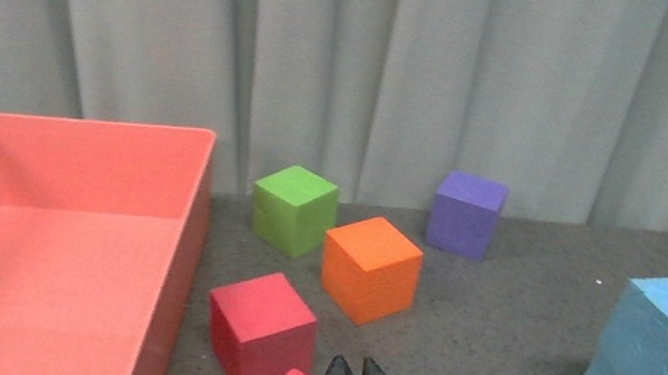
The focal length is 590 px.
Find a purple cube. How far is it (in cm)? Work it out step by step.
Position in the image: (470, 200)
Edges: (452, 252), (477, 177)
Span in pixels = √((477 - 452)² + (252 - 177)²) = 79 px
Actual span ≈ 8.1 cm
Distance = focal length × actual span / span in pixels = 590 × 8.1 / 79 = 60.5 cm
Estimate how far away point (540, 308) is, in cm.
54.3
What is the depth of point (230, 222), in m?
0.627
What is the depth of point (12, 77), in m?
0.604
